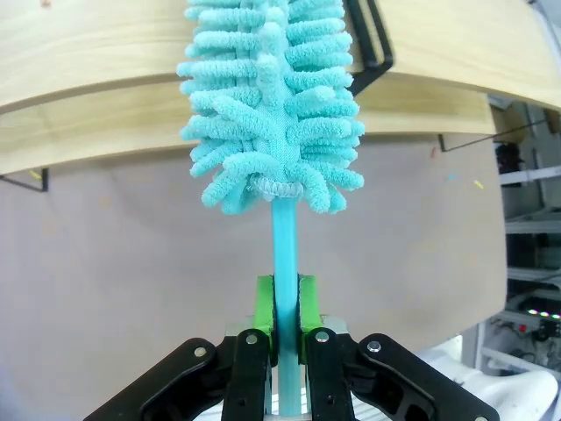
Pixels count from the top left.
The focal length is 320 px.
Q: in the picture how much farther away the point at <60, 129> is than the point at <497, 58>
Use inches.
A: ~2 in.
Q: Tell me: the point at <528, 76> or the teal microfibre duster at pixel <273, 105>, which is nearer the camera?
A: The teal microfibre duster at pixel <273, 105>.
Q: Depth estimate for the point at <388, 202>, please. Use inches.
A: ~24 in.
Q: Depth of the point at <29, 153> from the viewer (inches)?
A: ~12 in.
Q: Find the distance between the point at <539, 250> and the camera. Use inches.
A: ~67 in.
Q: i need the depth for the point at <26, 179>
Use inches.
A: ~17 in.
